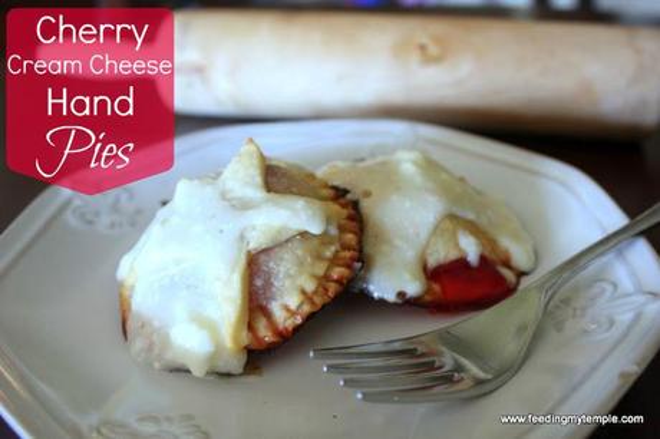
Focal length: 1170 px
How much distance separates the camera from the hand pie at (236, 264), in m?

About 0.358 m.

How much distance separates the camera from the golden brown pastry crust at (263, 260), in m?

About 0.365 m.

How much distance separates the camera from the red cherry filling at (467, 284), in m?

About 0.389 m.

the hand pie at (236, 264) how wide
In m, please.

About 0.082 m.

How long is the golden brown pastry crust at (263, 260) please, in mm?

About 83 mm.

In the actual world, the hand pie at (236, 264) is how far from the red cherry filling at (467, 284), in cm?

About 8.1 cm.

